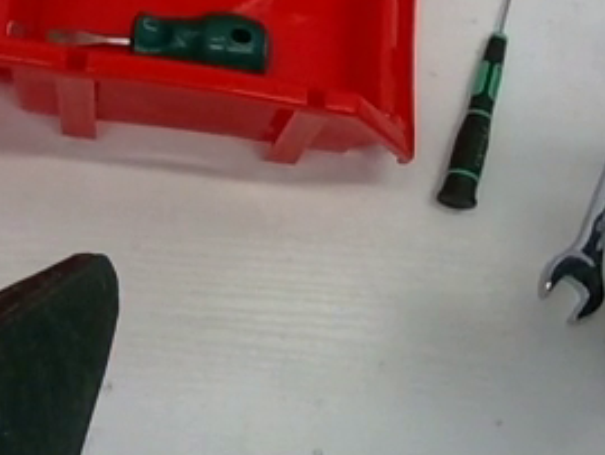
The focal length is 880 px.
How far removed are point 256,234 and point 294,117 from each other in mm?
74

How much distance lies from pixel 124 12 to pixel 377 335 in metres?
0.188

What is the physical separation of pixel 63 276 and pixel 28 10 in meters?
0.256

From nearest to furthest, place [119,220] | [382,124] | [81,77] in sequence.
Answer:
[81,77]
[382,124]
[119,220]

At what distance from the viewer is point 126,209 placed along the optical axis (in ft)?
1.280

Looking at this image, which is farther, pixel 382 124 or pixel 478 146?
pixel 478 146

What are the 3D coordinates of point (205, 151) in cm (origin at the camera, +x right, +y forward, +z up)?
(-4.3, 40.3, 3.5)

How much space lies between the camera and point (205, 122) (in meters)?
0.383

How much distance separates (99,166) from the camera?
393 mm

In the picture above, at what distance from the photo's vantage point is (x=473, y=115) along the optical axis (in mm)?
421

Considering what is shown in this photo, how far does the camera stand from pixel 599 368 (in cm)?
41.5

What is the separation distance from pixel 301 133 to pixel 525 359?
0.506 feet

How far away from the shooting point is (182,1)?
16.37 inches

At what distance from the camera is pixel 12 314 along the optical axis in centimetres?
12.0

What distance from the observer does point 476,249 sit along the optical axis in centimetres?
41.7

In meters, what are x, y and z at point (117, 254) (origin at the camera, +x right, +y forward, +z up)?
(-0.077, 0.386, -0.011)

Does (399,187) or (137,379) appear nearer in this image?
(137,379)

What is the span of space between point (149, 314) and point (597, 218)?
0.222 metres

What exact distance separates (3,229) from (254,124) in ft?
0.367

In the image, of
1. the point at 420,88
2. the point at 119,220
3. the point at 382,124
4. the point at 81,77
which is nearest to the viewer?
the point at 81,77

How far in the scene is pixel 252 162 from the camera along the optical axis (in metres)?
0.406

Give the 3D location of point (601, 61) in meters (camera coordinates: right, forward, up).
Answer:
(0.162, 0.457, 0.090)

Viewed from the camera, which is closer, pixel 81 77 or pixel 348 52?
pixel 81 77
